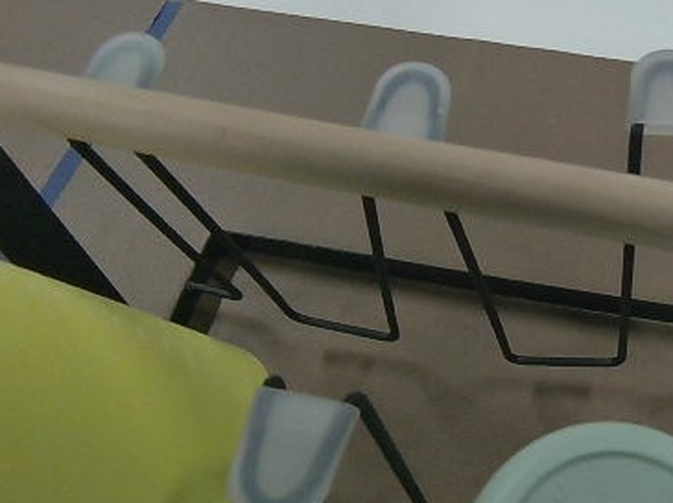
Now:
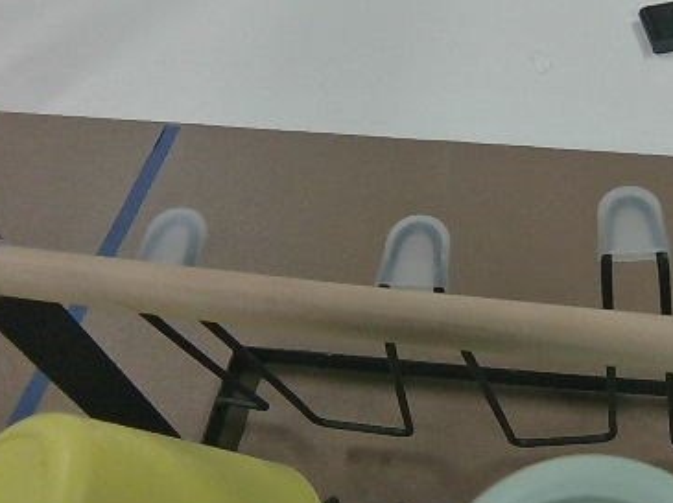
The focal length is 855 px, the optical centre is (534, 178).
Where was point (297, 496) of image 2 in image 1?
[244, 378]
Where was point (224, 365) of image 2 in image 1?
[197, 247]
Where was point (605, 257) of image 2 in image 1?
[636, 127]
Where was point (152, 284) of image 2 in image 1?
[80, 101]
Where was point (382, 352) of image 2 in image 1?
[375, 253]
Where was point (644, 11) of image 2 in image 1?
out of view
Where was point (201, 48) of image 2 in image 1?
out of view
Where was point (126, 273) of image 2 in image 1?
[51, 86]
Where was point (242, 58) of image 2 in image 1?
out of view
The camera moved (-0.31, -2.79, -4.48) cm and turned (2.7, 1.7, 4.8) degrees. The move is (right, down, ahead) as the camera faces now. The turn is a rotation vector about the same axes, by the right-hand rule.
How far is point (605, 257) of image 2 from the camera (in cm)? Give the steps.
Match in image 1: (636, 127)
Lens distortion: small
With the camera's turn undone = (636, 127) rotated by (-2.7, -1.7, -4.8) degrees = (607, 160)
Parallax in y = 160 - 257 = -97 px
Pixels from centre = 160 - 178 = -18 px
Depth = (focal length * move down - pixels from centre * move ahead) / parallax = (855 * (-2.79) - (-18) * (-4.48)) / (-97) = (-2385.45 - 80.64) / (-97) = -2466.09 / (-97) = 25.4 cm
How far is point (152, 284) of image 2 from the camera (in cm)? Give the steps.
Match in image 1: (80, 101)
Lens distortion: small
With the camera's turn undone = (80, 101) rotated by (-2.7, -1.7, -4.8) degrees = (45, 180)
Parallax in x = 45 - 152 = -107 px
Pixels from centre = 45 - 534 = -489 px
Depth = (focal length * move right - pixels from centre * move ahead) / parallax = (855 * (-0.31) - (-489) * (-4.48)) / (-107) = (-265.05 - 2190.72) / (-107) = -2455.77 / (-107) = 23.0 cm
